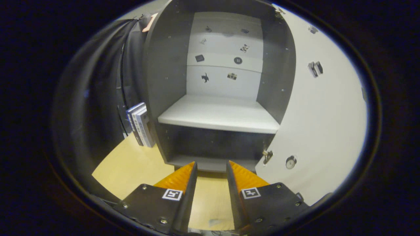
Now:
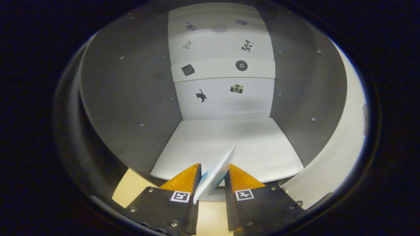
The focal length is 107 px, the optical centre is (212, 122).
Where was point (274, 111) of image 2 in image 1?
[259, 95]
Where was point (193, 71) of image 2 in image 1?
[203, 59]
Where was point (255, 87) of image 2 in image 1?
[245, 77]
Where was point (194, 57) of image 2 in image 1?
[206, 50]
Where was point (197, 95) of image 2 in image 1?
[202, 76]
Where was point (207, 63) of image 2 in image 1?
[214, 56]
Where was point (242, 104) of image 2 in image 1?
[235, 88]
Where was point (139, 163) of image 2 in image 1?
[154, 103]
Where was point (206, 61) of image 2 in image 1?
[213, 54]
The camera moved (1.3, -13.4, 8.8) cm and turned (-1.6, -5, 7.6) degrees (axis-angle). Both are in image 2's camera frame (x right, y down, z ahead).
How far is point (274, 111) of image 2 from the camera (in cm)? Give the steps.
In image 1: (259, 95)
Lens distortion: too large to triangulate
Estimated depth ≈ 32.5 cm
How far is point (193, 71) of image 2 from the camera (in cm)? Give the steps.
In image 1: (203, 59)
Lens distortion: too large to triangulate
Estimated depth ≈ 30.4 cm
